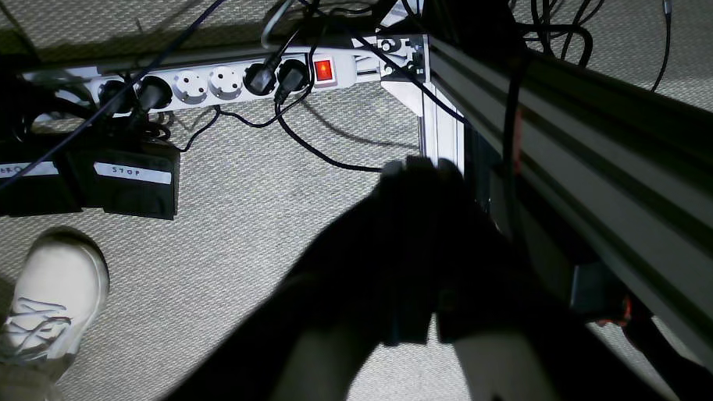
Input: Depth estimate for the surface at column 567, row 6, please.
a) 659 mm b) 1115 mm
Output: a
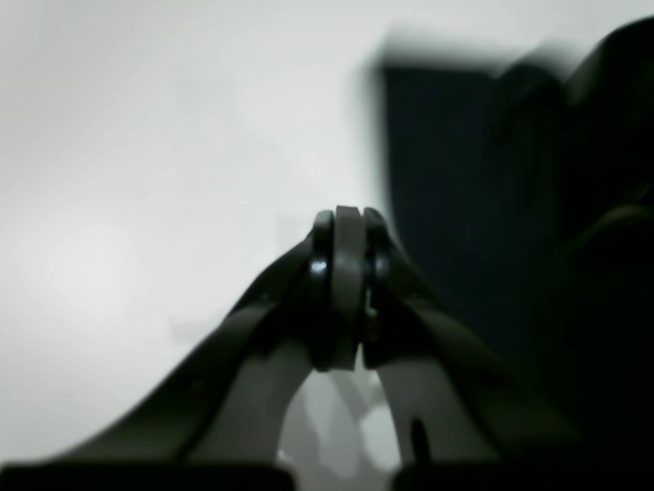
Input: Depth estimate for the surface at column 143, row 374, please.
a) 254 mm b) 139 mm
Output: a
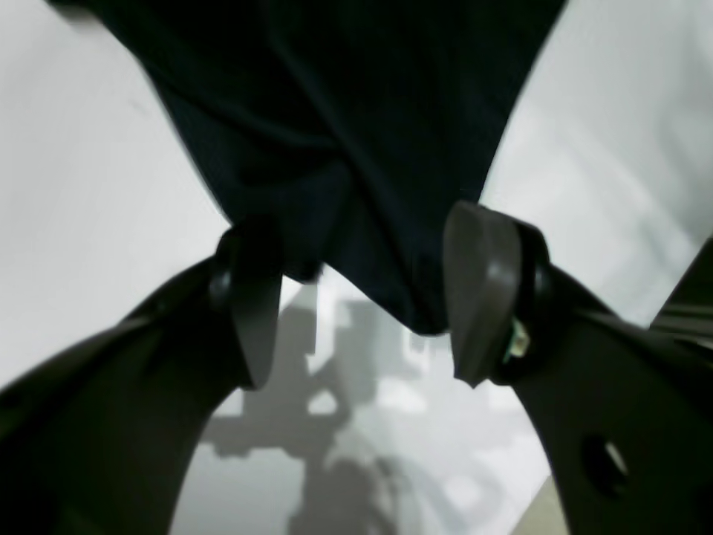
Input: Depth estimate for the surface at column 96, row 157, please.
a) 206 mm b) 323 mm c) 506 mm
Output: a
